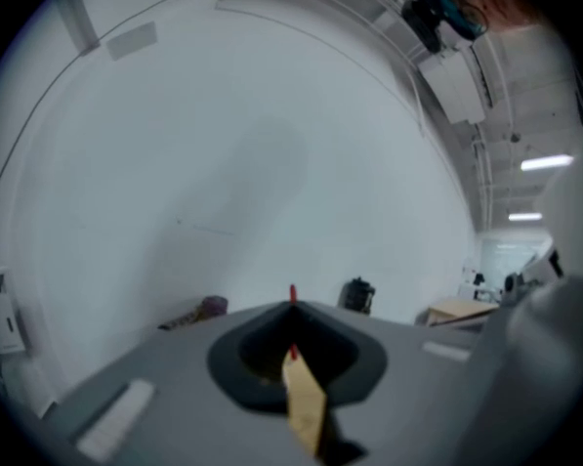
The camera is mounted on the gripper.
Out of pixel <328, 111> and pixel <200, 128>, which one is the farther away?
pixel <328, 111>
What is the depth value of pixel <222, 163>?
about 312 mm
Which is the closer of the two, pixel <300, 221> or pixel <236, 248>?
pixel <236, 248>
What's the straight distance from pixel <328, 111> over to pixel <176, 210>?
about 578 mm
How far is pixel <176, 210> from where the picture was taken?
about 275 mm
